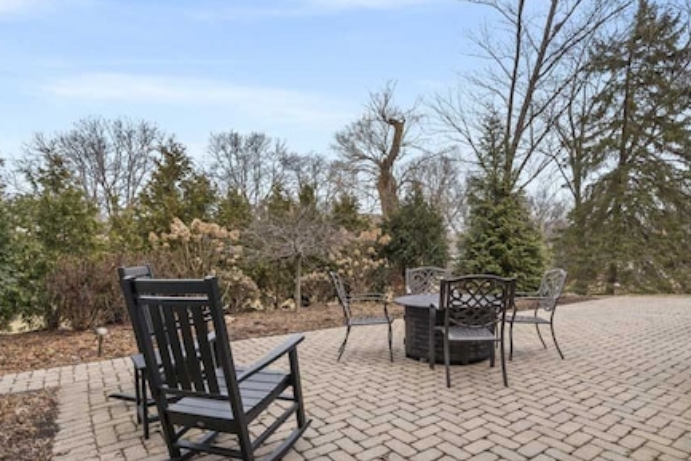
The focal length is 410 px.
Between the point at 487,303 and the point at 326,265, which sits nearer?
the point at 487,303

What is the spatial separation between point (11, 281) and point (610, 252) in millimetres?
13029

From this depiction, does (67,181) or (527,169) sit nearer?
(67,181)

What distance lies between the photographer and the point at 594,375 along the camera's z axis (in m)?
3.37

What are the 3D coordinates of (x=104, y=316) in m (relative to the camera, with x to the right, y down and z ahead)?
(-3.47, 1.29, 6.43)

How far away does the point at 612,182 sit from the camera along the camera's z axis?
37.9 ft

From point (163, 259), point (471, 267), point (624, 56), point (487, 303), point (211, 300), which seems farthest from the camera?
point (624, 56)

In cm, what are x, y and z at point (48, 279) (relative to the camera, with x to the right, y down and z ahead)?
(-401, 70, 611)

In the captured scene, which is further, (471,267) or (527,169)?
(527,169)

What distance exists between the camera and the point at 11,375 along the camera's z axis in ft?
13.3

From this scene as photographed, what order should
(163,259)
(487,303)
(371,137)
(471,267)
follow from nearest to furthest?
(487,303), (163,259), (471,267), (371,137)

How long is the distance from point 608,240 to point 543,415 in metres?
10.9

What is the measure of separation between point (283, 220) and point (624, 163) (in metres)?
10.2

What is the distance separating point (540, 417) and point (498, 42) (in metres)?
10.6

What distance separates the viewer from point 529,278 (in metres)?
8.76

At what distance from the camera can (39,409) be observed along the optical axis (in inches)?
123

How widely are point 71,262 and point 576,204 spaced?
12802 mm

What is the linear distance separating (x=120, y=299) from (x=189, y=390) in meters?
5.22

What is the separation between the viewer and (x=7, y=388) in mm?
3680

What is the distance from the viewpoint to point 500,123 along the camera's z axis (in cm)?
1076

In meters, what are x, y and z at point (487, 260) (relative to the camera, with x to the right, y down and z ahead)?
(3.19, 0.68, 8.88)

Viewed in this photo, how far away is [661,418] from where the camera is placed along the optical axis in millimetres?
2454

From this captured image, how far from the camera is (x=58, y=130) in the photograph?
16837mm
